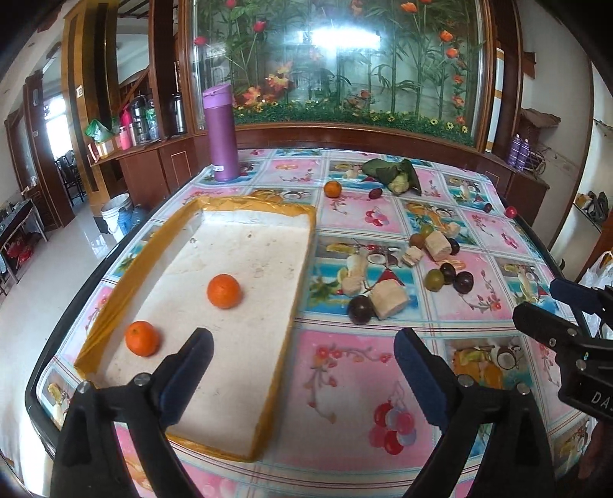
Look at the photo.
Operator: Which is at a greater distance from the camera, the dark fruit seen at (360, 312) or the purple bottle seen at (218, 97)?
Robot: The purple bottle.
